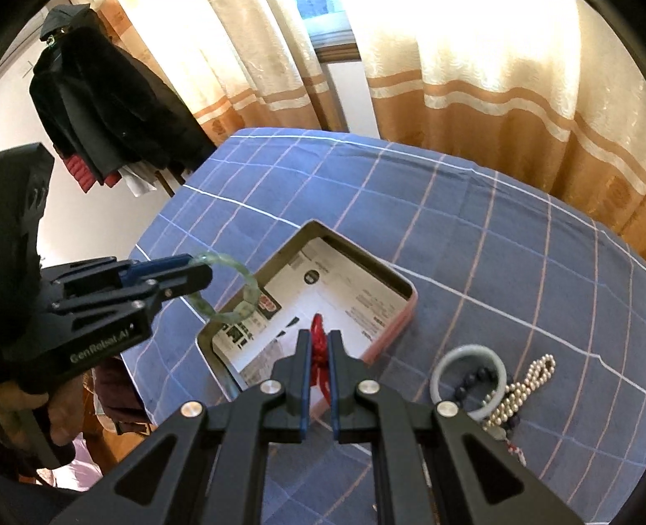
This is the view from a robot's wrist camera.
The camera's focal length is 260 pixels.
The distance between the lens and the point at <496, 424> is 15cm.
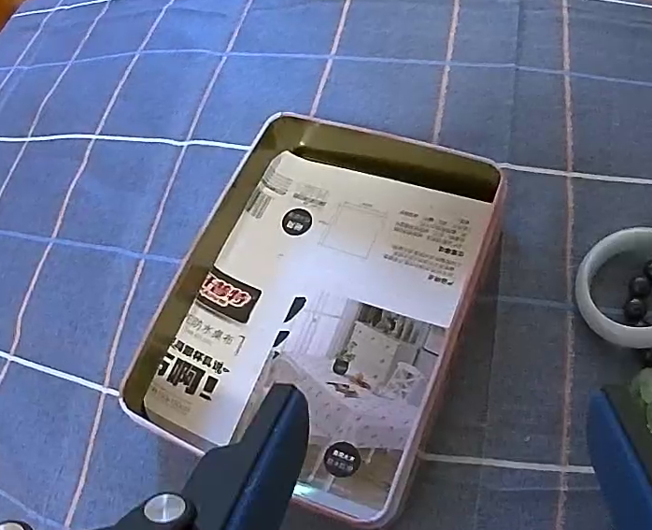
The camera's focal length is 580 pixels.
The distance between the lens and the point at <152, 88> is 45cm.
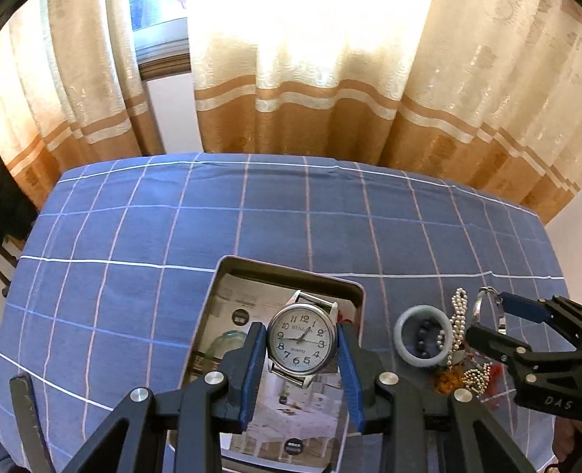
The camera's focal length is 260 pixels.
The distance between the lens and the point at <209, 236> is 31cm.
